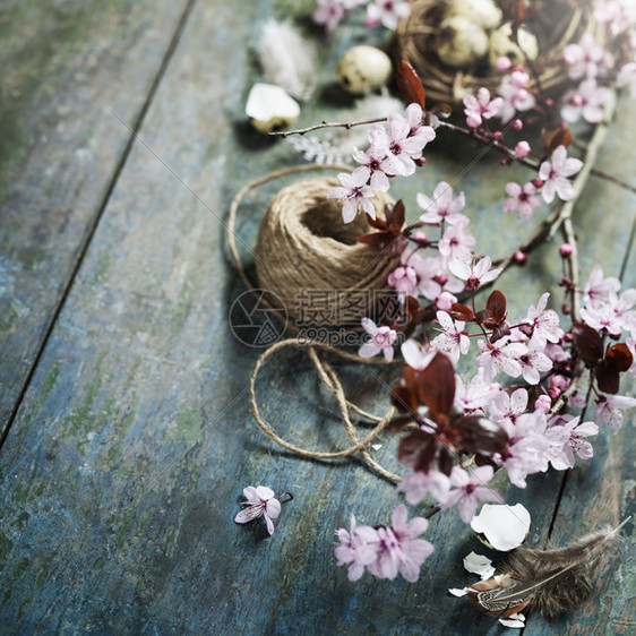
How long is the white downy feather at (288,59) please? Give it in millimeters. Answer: 50 millimeters
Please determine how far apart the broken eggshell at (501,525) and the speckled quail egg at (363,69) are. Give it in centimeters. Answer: 25.5 centimeters
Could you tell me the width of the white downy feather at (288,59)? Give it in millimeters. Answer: 30 millimeters
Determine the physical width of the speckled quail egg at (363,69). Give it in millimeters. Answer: 26 millimeters
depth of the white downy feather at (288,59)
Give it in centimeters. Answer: 56.9 centimeters
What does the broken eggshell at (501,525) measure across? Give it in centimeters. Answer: 2.6 centimeters
